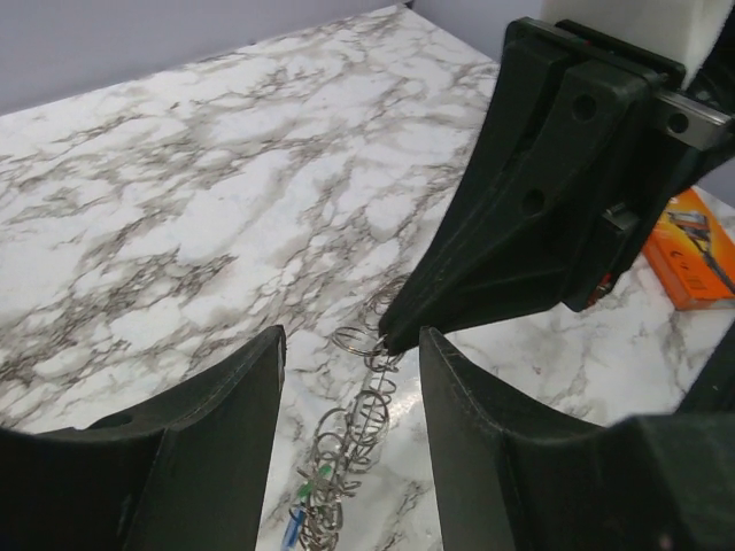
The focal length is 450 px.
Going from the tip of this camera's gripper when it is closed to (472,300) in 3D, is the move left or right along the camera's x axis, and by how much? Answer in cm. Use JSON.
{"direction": "right", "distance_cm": 4.9}

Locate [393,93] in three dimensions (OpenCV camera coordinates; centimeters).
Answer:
(3.2, -26.8, 64.1)

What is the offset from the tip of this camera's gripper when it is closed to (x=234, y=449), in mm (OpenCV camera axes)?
(-22, 17, -55)

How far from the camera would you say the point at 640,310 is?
466 millimetres

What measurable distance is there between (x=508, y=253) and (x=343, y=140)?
1.411ft

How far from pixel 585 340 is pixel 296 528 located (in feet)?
1.016

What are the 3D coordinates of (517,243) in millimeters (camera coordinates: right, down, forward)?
(58, -15, 177)

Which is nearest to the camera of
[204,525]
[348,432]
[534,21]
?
[204,525]

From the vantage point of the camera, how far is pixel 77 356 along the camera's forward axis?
14.14 inches

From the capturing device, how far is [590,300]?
7.45 inches

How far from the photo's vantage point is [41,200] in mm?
446

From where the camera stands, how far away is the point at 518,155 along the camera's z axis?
15.9 cm

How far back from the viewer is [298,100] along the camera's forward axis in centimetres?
60.1

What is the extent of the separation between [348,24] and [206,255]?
1.722 ft

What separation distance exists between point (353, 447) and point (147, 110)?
18.57 inches

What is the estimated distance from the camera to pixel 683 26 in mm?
128

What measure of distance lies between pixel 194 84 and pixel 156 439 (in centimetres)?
63.5

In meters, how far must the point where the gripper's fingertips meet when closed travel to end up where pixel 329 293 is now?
0.279

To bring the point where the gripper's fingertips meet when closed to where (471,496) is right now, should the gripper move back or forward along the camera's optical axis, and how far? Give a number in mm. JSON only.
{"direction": "back", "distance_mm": 72}

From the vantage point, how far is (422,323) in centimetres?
18.1

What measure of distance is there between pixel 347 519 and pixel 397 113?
1.639ft

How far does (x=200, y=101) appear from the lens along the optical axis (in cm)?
57.3

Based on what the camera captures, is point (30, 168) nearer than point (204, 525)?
No

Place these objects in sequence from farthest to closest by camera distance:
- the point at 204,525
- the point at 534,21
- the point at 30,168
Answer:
1. the point at 30,168
2. the point at 534,21
3. the point at 204,525

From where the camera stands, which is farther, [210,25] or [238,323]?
[210,25]

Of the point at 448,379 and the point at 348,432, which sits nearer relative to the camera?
the point at 448,379

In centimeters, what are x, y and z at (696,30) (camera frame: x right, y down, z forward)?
(9.3, -7.1, 12.7)
